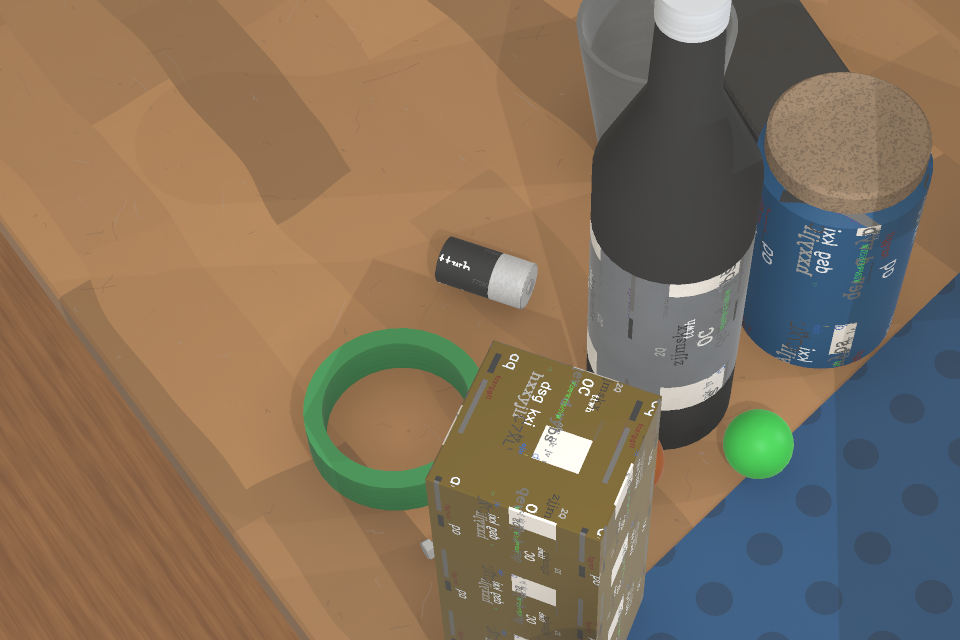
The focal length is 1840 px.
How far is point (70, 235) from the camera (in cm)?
103.5
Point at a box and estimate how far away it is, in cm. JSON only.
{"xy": [543, 502], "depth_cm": 71.3}
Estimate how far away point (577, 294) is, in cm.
100.1
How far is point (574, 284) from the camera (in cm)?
100.5
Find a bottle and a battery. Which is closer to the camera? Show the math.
Bottle: pixel (675, 227), depth ~ 78.8 cm
Battery: pixel (486, 272), depth ~ 98.2 cm
Compare the depths: 78.8 < 98.2
Closer: bottle
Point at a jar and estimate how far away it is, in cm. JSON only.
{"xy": [835, 217], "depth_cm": 85.9}
